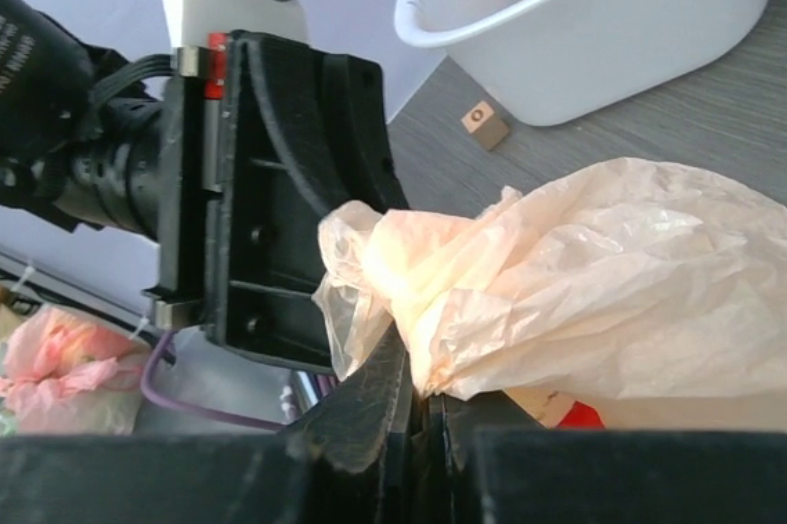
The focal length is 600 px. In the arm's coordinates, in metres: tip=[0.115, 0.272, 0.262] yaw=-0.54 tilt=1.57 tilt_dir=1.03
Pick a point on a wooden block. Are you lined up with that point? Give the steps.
Wooden block: at (484, 126)
Where the gripper would land if lowered vertically: (421, 334)
Gap right in the picture ≈ -0.102 m (measured parallel to the ground, though from here the point appears right of the landing spot)
Gap up in the picture ≈ 0.376 m
Picture right, in the arm's axes = (cos(yaw), sin(yaw)) = (cos(-0.54), sin(-0.54)) = (0.858, -0.514)
Picture up, in the arm's axes = (-sin(yaw), cos(yaw)) = (0.514, 0.858)
Move = gap right · picture right + gap up · picture up = -0.102 · (0.858, -0.514) + 0.376 · (0.514, 0.858) = (0.106, 0.375) m
New position = tip + move = (0.115, 0.272) + (0.106, 0.375) = (0.221, 0.647) m
Length of the move = √(0.106² + 0.375²) = 0.390 m
Lined up (within 0.02 m)? 0.390 ≥ 0.02, so no
